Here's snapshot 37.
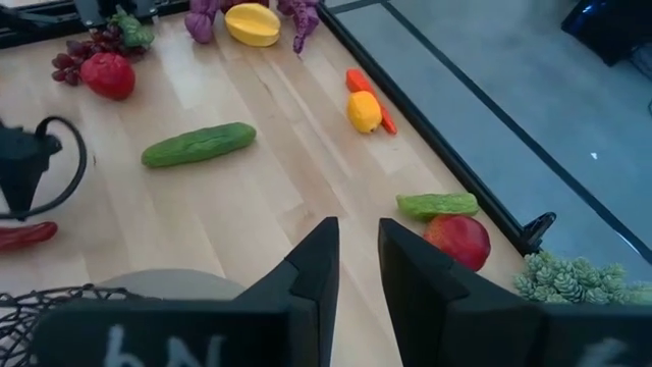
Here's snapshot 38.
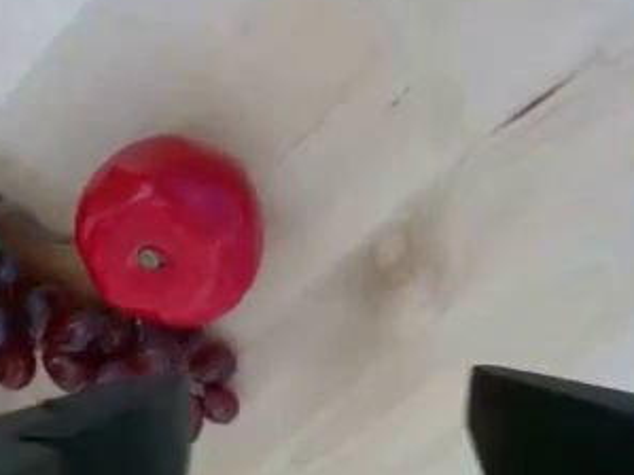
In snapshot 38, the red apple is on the left.
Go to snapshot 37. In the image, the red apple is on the right.
